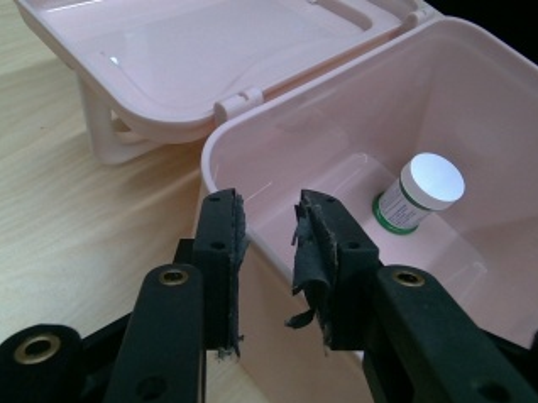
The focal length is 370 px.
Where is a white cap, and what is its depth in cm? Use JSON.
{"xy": [432, 180], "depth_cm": 24.7}
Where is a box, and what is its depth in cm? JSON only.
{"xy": [327, 88], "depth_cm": 17.6}
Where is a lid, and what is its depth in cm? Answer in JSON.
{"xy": [170, 55], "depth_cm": 21.0}
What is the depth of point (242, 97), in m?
0.146
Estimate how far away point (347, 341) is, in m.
0.081
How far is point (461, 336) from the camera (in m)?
0.056
